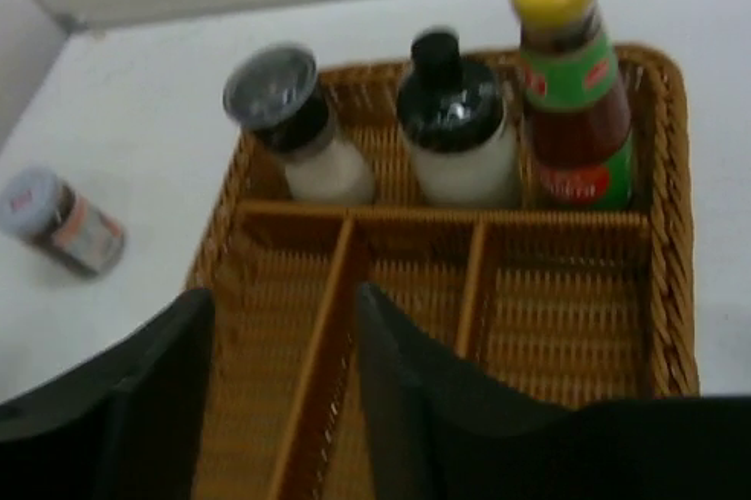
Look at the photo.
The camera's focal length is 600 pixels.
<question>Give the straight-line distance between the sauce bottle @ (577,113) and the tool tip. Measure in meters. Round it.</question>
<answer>around 0.20 m</answer>
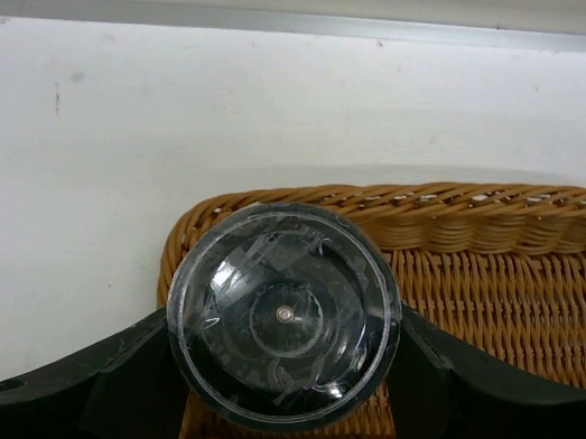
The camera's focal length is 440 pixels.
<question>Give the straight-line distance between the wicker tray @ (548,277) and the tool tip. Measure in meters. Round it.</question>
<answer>around 0.19 m</answer>
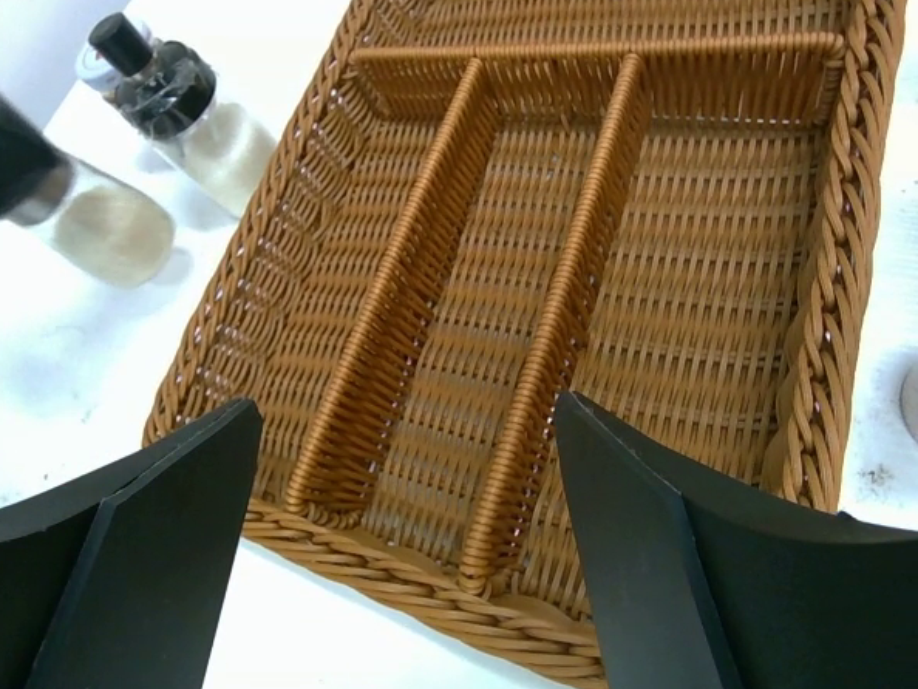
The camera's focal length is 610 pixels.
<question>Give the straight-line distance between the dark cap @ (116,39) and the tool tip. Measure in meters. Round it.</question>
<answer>around 0.30 m</answer>
